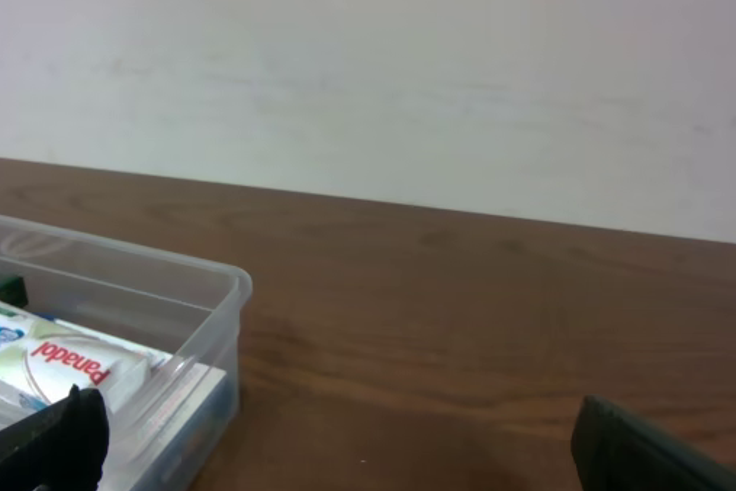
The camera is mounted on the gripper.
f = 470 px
What lateral offset separates the container at x=148, y=295 from the gripper's fingertips? (Unit: meters) Answer in JSON. Use signs: + is right.
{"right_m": -0.130}
What distance along the pointing axis separates the jaws from the container at x=148, y=295? (Unit: meters) Answer in JSON.
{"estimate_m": 0.206}
